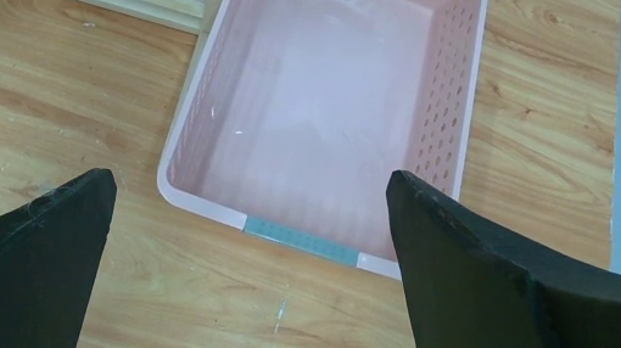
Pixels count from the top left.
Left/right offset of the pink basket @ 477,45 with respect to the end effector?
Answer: right by 175 millimeters
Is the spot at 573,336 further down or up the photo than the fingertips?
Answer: down
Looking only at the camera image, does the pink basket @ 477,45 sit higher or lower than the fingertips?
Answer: higher
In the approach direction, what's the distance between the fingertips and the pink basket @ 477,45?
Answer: around 240 millimeters
